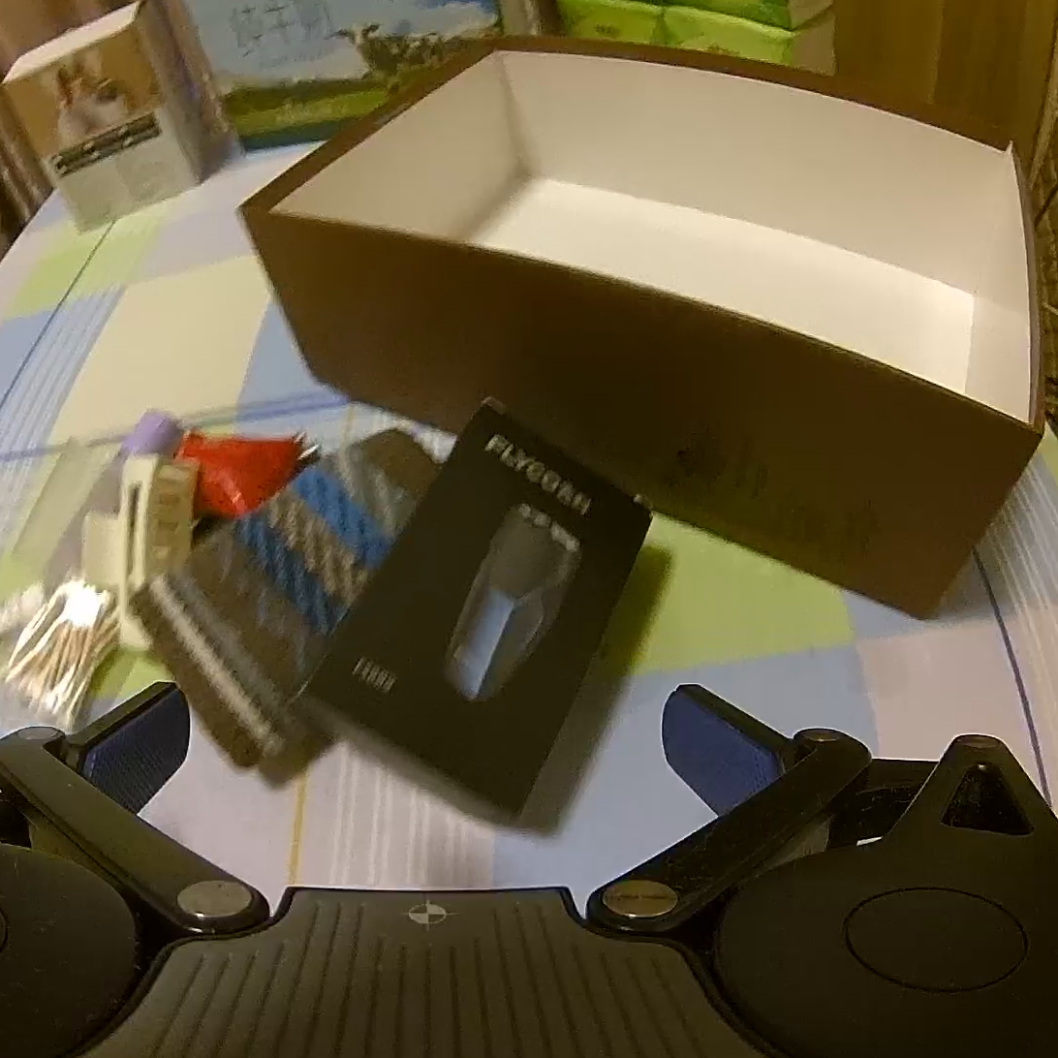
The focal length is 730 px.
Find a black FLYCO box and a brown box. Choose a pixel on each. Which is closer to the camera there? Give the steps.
Black FLYCO box: pixel (457, 661), depth: about 21.5 cm
Brown box: pixel (754, 290), depth: about 37.4 cm
Comparison: 21.5 < 37.4
Closer: black FLYCO box
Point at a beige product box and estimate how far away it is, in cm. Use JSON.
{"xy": [118, 145], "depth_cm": 54.9}
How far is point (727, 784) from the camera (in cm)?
9.9
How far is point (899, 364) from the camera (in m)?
0.322
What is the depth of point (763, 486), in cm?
25.5
